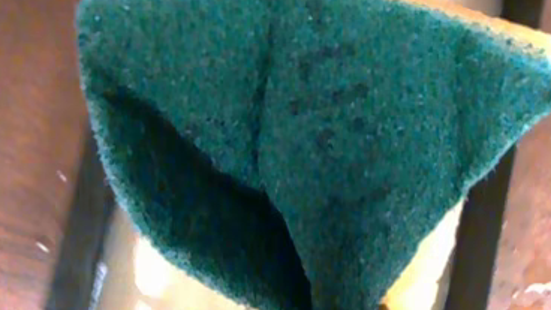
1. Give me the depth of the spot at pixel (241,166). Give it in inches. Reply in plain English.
The spot at pixel (241,166) lies at roughly 3.1 in from the camera.
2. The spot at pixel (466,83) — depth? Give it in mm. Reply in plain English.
The spot at pixel (466,83) is at a depth of 72 mm.
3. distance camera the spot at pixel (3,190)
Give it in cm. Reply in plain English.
Seen from the camera, the spot at pixel (3,190) lies at a depth of 26.9 cm.
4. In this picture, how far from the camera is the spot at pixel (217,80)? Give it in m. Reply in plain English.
From the viewpoint of this photo, the spot at pixel (217,80) is 0.078 m away.
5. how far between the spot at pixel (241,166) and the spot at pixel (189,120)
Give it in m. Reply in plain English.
The distance of the spot at pixel (241,166) from the spot at pixel (189,120) is about 0.011 m.
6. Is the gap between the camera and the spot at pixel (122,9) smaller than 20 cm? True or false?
true
